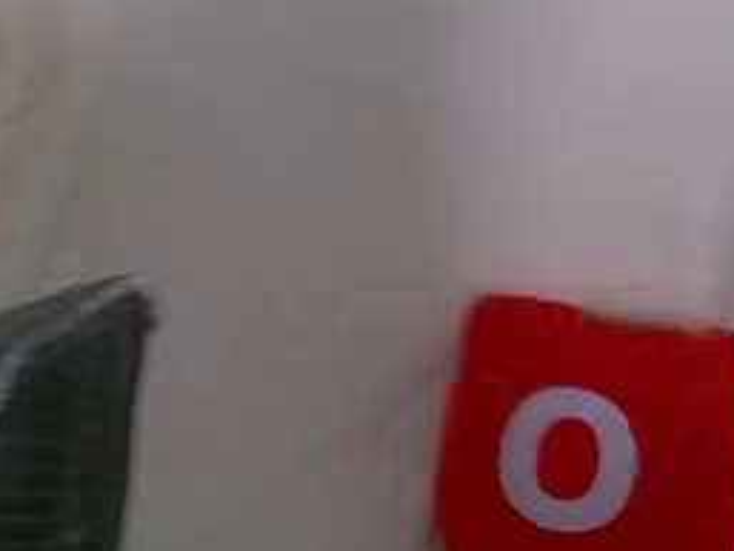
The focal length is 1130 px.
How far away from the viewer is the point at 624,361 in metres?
0.113

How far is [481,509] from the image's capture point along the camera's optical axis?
11.1cm

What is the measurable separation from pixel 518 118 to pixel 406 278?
0.023 meters

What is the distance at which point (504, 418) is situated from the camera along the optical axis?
0.113 meters

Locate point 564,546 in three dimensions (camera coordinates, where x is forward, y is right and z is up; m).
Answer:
(0.110, 0.019, -0.026)

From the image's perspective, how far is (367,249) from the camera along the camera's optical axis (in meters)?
0.125

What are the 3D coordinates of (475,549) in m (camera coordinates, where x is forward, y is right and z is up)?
(0.111, 0.011, -0.027)

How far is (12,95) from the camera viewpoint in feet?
0.436

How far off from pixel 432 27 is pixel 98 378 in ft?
0.214

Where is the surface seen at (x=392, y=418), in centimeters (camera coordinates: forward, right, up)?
(11.9, 0.3, -1.5)

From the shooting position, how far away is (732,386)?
111 millimetres

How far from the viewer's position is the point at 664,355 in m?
0.112

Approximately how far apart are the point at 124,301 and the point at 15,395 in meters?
0.021

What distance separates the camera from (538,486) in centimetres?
11.1

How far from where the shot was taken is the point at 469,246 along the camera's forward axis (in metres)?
0.124
